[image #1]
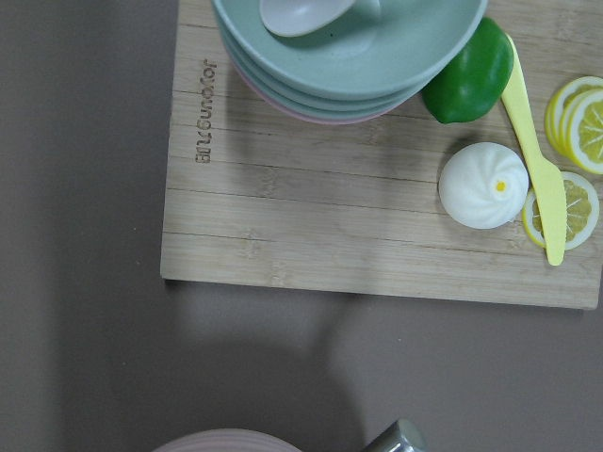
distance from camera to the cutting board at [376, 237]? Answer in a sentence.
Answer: The cutting board at [376, 237] has a depth from the camera of 0.317 metres.
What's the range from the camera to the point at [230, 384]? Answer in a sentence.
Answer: The estimated depth of the point at [230, 384] from the camera is 0.333 metres.
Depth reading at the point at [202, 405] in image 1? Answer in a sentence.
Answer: The camera sees the point at [202, 405] in image 1 at a depth of 0.333 metres.
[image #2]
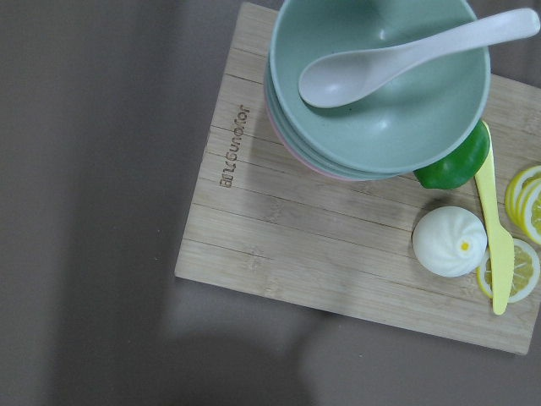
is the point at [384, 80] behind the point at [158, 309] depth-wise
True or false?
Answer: False
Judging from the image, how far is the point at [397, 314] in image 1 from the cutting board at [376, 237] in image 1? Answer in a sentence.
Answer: The distance of the point at [397, 314] in image 1 from the cutting board at [376, 237] in image 1 is about 0.067 metres.
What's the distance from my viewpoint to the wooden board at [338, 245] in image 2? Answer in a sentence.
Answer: The wooden board at [338, 245] in image 2 sits 0.340 metres from the camera.
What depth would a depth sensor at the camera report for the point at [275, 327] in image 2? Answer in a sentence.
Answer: From the lens, the point at [275, 327] in image 2 is about 0.354 metres away.
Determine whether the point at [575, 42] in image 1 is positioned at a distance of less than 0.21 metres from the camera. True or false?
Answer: False
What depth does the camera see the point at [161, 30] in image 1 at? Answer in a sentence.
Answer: The range from the camera to the point at [161, 30] in image 1 is 0.310 metres.
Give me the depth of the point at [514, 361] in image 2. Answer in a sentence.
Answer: The point at [514, 361] in image 2 sits 0.373 metres from the camera.
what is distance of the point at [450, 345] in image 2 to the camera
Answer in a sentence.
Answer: The point at [450, 345] in image 2 sits 0.367 metres from the camera.
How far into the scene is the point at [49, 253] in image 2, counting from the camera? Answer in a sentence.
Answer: The camera's distance to the point at [49, 253] in image 2 comes out to 0.337 metres.
